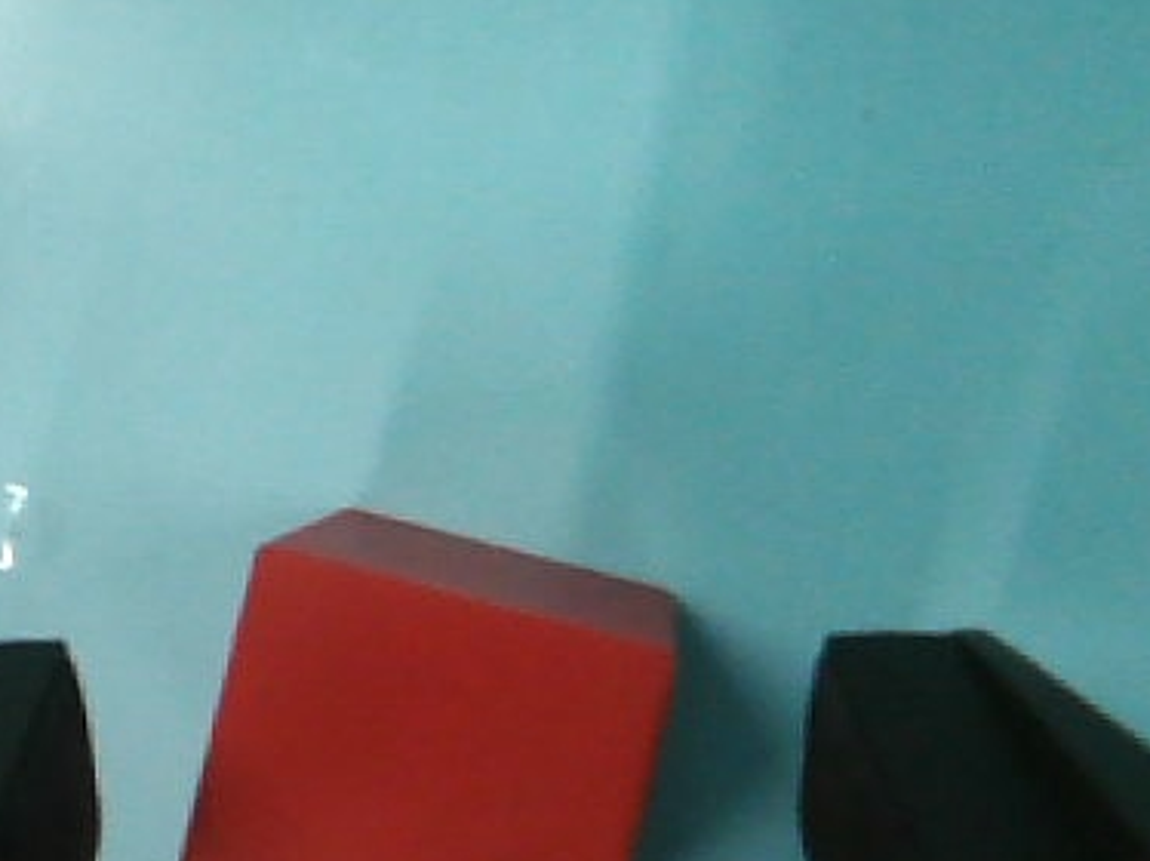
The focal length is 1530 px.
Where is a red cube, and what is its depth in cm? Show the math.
Pixel: (428, 816)
Edges: (215, 737), (638, 843)
Span in pixels = sqrt((638 - 215)^2 + (843 - 737)^2) = 436 px
Actual span: about 3.4 cm
Distance from the camera = focal length * actual span / span in pixels = 1530 * 3.4 / 436 = 11.9 cm
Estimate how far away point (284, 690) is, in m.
0.122
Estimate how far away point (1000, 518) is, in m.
0.147
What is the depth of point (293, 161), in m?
0.159
